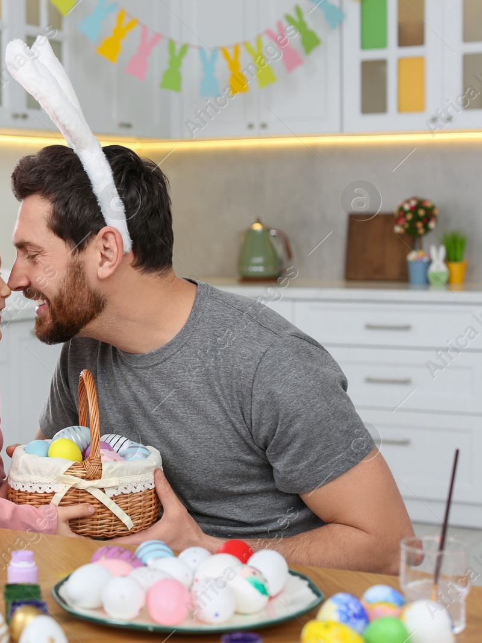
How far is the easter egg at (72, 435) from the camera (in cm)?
256.6
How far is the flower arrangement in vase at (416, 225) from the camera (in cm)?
641.5
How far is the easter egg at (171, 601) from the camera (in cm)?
197.9
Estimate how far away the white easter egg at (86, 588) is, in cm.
201.2
